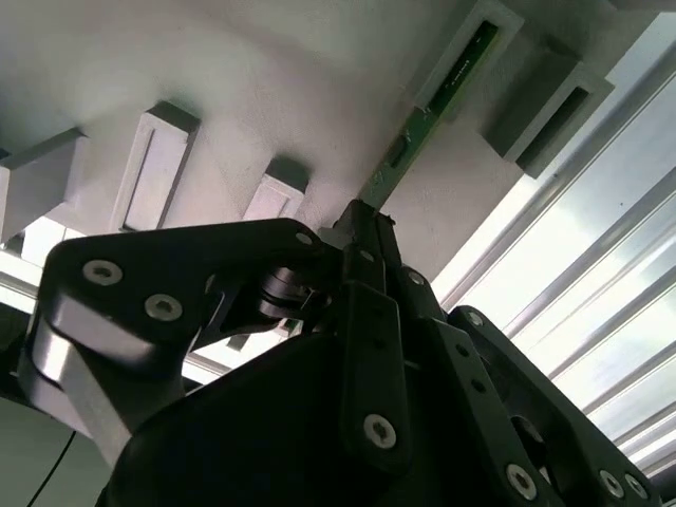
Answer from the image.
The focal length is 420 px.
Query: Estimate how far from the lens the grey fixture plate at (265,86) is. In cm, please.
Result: ~15.1 centimetres
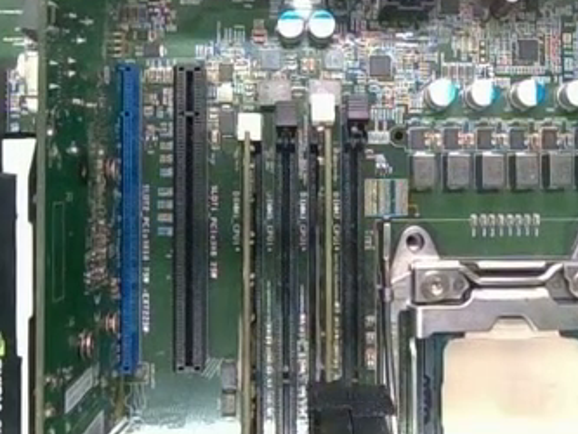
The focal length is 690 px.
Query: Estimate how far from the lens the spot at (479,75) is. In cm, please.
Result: ~20.9 centimetres
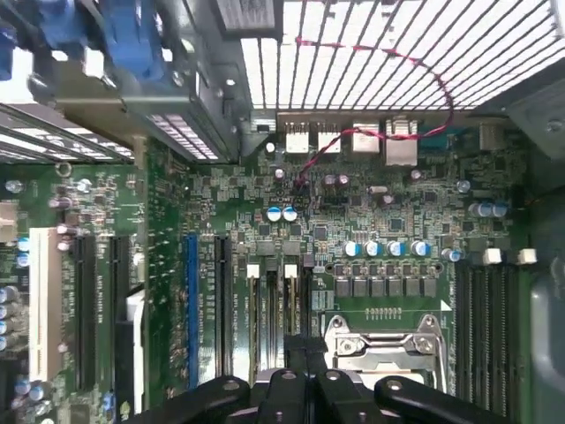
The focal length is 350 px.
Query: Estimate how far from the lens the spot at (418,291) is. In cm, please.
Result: ~20.7 centimetres
